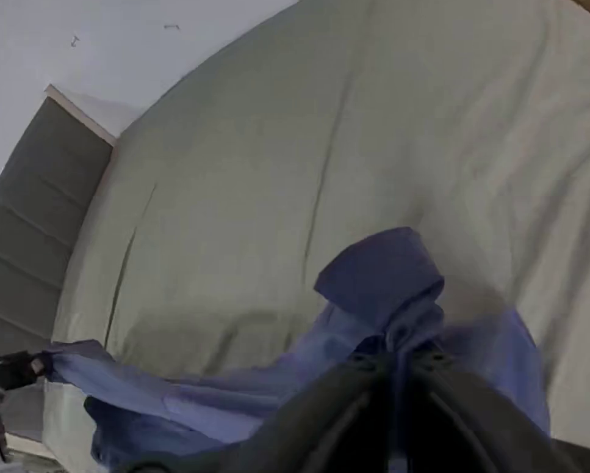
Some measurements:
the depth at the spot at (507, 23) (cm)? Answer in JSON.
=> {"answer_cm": 34.6}
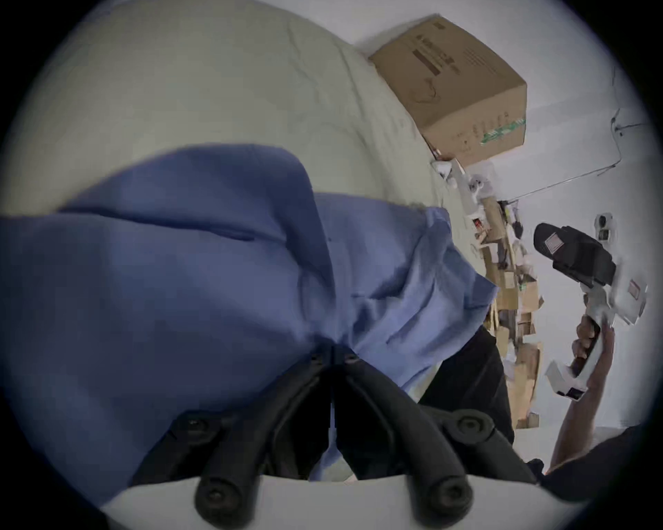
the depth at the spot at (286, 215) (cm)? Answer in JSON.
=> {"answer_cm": 10.5}
